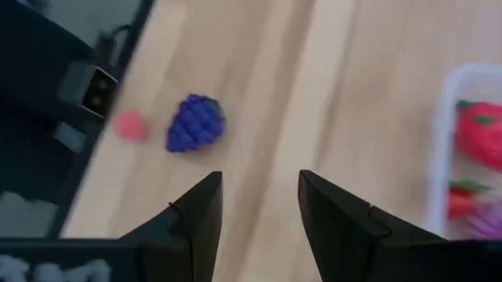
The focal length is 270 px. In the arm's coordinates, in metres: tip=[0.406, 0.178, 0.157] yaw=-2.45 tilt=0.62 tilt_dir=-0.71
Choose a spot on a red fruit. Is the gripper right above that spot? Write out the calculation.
Red fruit: at (478, 136)
Going straight down, the gripper lands at: (263, 195)
Gap right in the image ≈ 0.177 m
Gap up in the image ≈ 0.044 m
Image right, in the arm's axes = (cos(yaw), sin(yaw)) = (cos(-2.45), sin(-2.45)) = (-0.770, -0.638)
Image up, in the arm's axes = (-sin(yaw), cos(yaw)) = (0.638, -0.770)
Move = gap right · image right + gap up · image up = 0.177 · (-0.770, -0.638) + 0.044 · (0.638, -0.770) = (-0.108, -0.147) m
New position = tip + move = (0.406, 0.178) + (-0.108, -0.147) = (0.298, 0.031) m
Length of the move = √((-0.108)² + (-0.147)²) = 0.182 m
Lined up (within 0.02 m)? 0.182 ≥ 0.02, so no
